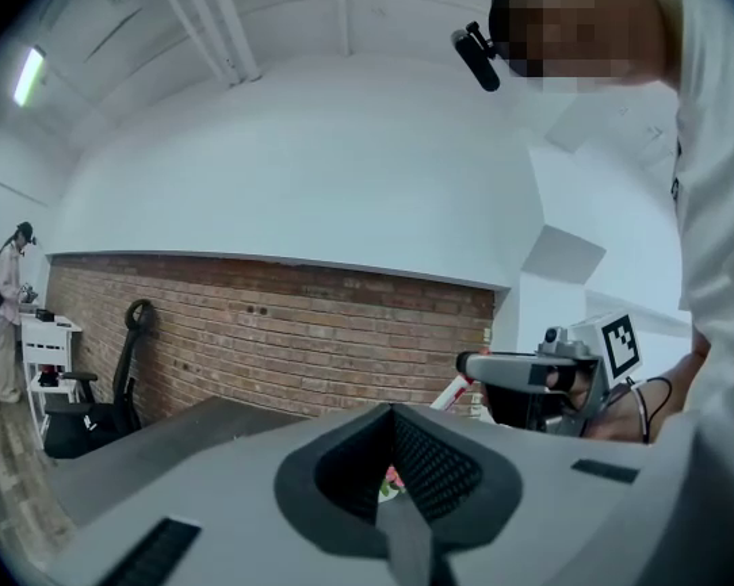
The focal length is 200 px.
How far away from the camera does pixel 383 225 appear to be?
77.8 cm

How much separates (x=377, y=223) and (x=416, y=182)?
26.9cm

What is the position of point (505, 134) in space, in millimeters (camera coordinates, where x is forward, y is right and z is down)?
(852, 767, -928)

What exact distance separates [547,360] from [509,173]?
0.988m

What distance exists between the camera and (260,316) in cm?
88.3

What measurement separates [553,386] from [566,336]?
74 millimetres

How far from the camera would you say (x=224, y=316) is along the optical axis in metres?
0.890

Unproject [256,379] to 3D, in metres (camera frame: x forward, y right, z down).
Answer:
(0.844, -0.511, 0.390)

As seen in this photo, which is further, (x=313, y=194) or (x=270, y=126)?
(x=270, y=126)

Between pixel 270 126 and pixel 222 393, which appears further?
pixel 270 126

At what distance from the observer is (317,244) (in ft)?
2.550

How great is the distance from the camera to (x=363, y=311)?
2.857ft

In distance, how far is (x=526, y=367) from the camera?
149 millimetres

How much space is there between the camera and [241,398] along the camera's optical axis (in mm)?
833

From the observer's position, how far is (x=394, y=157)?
0.828 meters

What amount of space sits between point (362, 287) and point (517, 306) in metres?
0.646

